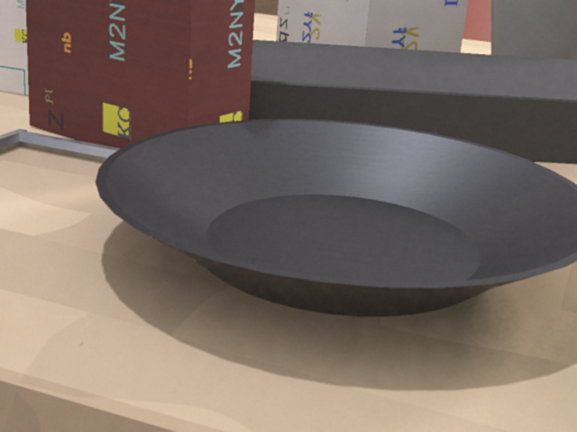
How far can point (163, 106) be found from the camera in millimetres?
348

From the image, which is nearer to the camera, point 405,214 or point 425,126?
point 405,214

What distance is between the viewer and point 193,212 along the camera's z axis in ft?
0.950

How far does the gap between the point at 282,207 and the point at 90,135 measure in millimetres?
109

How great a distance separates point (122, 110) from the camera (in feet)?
1.185

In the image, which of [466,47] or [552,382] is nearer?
[552,382]

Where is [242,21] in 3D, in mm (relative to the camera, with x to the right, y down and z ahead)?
(-18, -77, 355)

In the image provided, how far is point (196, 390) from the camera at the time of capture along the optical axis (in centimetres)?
20.3

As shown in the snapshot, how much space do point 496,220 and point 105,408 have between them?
15.3 cm

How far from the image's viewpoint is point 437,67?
1.444 feet

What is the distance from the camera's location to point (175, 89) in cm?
34.2

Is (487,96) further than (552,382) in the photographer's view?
Yes

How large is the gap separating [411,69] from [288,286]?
0.234 meters

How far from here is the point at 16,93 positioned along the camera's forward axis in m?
0.449

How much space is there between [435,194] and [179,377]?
0.470 ft

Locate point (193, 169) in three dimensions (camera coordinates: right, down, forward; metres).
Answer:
(-0.033, -0.016, 0.310)

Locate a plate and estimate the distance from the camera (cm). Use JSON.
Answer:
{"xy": [344, 211], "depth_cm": 30.9}

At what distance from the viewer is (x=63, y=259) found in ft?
0.870
